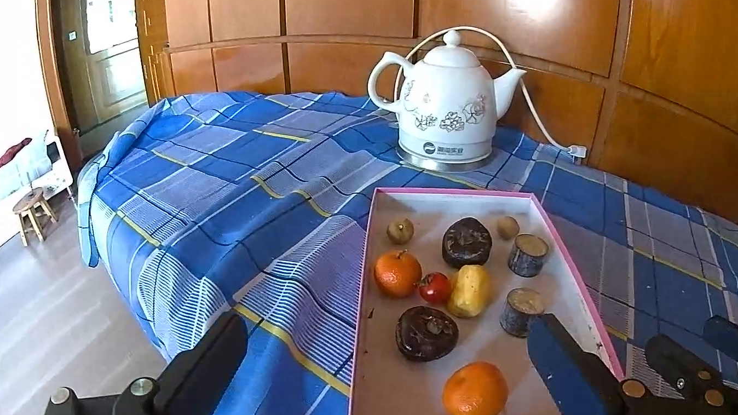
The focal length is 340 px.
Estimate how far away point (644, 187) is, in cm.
46.5
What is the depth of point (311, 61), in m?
0.76
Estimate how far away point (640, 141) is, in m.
0.47
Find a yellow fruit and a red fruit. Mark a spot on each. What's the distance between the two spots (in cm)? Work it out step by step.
Yellow fruit: pixel (471, 292), depth ≈ 25.2 cm
Red fruit: pixel (434, 286), depth ≈ 26.4 cm
Difference in the image plane ≈ 2.7 cm
Depth difference = 26.4 - 25.2 = 1.2 cm
Total distance = √(difference in the image plane² + depth difference²) = √(2.7² + 1.2²) = 3.0 cm
